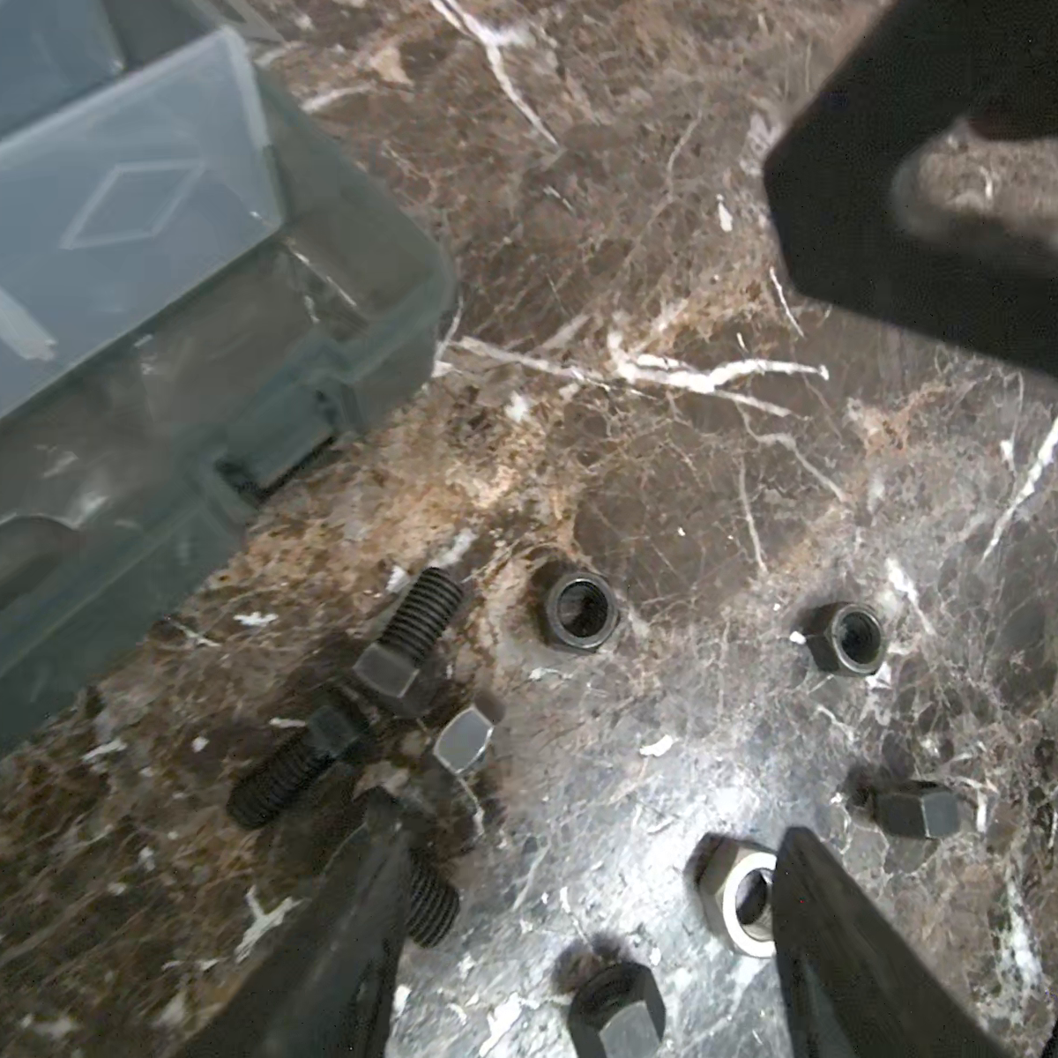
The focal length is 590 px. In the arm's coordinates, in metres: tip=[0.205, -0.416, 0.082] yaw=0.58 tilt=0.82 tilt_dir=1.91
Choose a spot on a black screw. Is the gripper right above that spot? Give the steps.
Black screw: pixel (429, 902)
Where the gripper would land: (522, 811)
Error right in the image ≈ -0.023 m
Error up in the image ≈ -0.016 m
Image right, in the arm's axes = (cos(yaw), sin(yaw)) = (cos(0.58), sin(0.58)) = (0.836, 0.548)
Image up, in the arm's axes = (-sin(yaw), cos(yaw)) = (-0.548, 0.836)
Move = error right × image right + error up × image up = -0.023 × (0.836, 0.548) + (-0.016) × (-0.548, 0.836) = (-0.010, -0.026) m
Goal = tip + move = (0.205, -0.416) + (-0.010, -0.026) = (0.195, -0.442) m
Length of the move = √((-0.010)² + (-0.026)²) = 0.028 m
Lined up (within 0.02 m)? 0.028 ≥ 0.02, so no
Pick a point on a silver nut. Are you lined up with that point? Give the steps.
Silver nut: pixel (742, 902)
Where the gripper would land: (522, 811)
Error right in the image ≈ 0.061 m
Error up in the image ≈ -0.023 m
Image right, in the arm's axes = (cos(yaw), sin(yaw)) = (cos(0.58), sin(0.58)) = (0.836, 0.548)
Image up, in the arm's axes = (-sin(yaw), cos(yaw)) = (-0.548, 0.836)
Move = error right × image right + error up × image up = 0.061 × (0.836, 0.548) + (-0.023) × (-0.548, 0.836) = (0.064, 0.014) m
Goal = tip + move = (0.205, -0.416) + (0.064, 0.014) = (0.269, -0.402) m
Length of the move = √(0.064² + 0.014²) = 0.066 m
Lined up (within 0.02 m)? 0.066 ≥ 0.02, so no
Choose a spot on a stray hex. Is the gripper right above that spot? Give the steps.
Stray hex: pixel (917, 812)
Where the gripper would land: (522, 811)
Error right in the image ≈ 0.108 m
Error up in the image ≈ -0.001 m
Image right, in the arm's axes = (cos(yaw), sin(yaw)) = (cos(0.58), sin(0.58)) = (0.836, 0.548)
Image up, in the arm's axes = (-sin(yaw), cos(yaw)) = (-0.548, 0.836)
Move = error right × image right + error up × image up = 0.108 × (0.836, 0.548) + (-0.001) × (-0.548, 0.836) = (0.091, 0.058) m
Goal = tip + move = (0.205, -0.416) + (0.091, 0.058) = (0.296, -0.358) m
Length of the move = √(0.091² + 0.058²) = 0.108 m
Lined up (within 0.02 m)? 0.108 ≥ 0.02, so no
